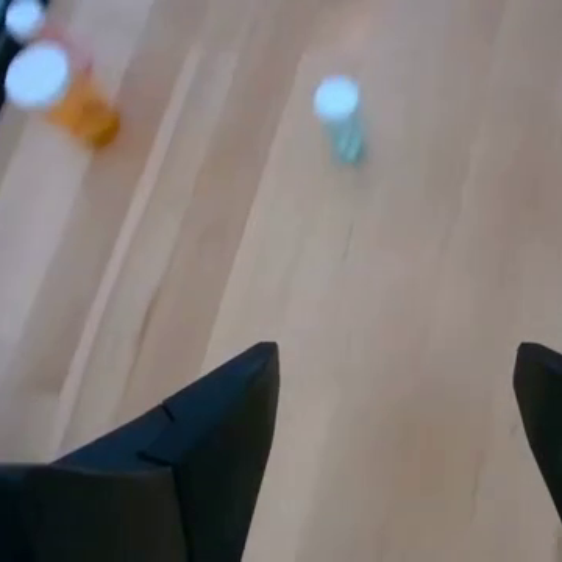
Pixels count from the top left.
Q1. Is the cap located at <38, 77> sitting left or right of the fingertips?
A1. From what I can see, left.

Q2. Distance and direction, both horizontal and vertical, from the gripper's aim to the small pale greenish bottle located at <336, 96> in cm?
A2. I'd say 1.9 centimetres to the left and 5.9 centimetres up.

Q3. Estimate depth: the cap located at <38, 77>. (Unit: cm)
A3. About 33.4 centimetres.

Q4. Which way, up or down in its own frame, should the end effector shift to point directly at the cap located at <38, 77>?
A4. To aim directly at the cap located at <38, 77>, the end effector must shift, in its own frame, up.

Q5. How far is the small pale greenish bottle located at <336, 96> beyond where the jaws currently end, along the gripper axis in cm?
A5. About 22.4 centimetres, forward only.

